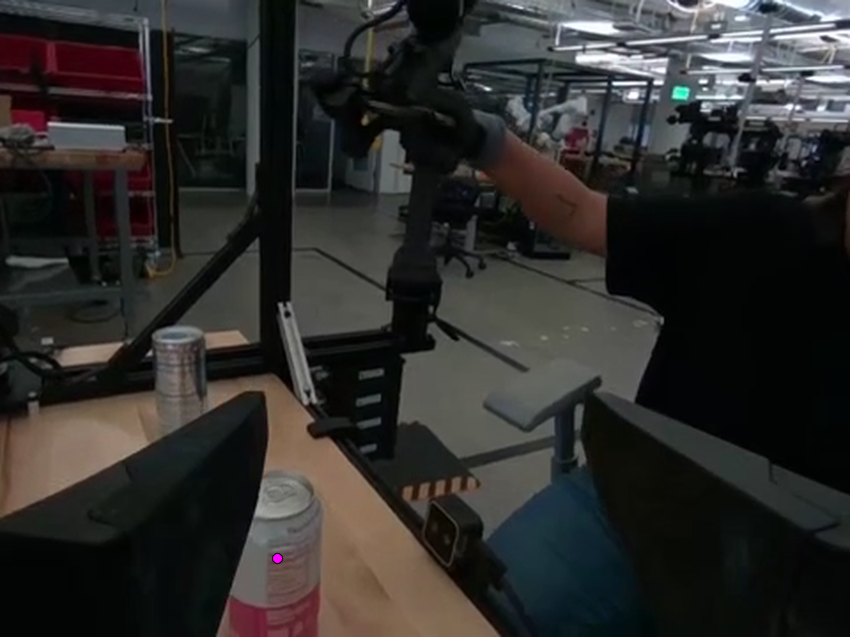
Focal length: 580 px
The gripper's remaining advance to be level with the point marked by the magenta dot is 0.189m.
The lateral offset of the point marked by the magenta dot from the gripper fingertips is 0.078m to the left.
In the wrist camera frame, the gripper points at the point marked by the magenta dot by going down.
